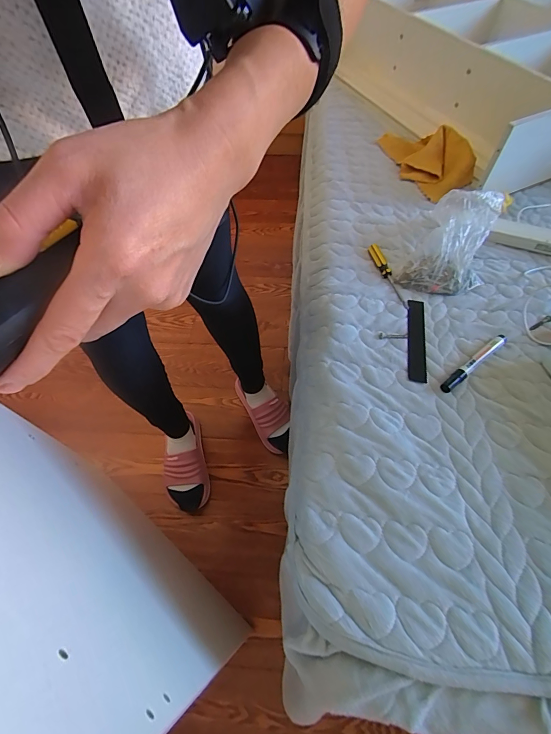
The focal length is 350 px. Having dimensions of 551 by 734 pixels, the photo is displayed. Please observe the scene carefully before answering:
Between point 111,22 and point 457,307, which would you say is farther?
point 457,307

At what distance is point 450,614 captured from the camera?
1.014ft

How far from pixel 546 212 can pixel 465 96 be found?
1.080ft

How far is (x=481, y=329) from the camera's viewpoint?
1.661 feet

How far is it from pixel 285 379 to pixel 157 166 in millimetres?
837

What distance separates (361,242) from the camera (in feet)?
2.006

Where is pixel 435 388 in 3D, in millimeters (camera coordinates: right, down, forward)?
(205, 27, 451)

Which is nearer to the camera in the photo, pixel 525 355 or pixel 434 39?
pixel 525 355

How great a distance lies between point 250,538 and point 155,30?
82.7cm

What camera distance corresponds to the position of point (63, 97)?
30.7 centimetres

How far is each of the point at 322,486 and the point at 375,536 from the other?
0.227 feet

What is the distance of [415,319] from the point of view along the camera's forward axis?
0.522 metres

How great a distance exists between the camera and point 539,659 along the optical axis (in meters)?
0.292

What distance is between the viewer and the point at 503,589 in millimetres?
321

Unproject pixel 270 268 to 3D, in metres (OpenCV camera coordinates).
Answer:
(-0.017, -0.331, 1.188)

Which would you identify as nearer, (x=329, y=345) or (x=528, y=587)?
(x=528, y=587)

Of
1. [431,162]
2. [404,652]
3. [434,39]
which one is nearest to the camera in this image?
[404,652]

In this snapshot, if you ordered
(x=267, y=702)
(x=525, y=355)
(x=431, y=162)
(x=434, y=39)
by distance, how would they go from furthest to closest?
(x=434, y=39)
(x=431, y=162)
(x=267, y=702)
(x=525, y=355)

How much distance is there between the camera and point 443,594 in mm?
318

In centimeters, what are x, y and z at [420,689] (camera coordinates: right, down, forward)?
(11.9, 26.4, 28.8)

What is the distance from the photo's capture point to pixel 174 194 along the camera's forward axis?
15.9cm

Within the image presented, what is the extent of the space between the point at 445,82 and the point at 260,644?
1282mm

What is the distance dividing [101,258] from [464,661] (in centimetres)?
39.5
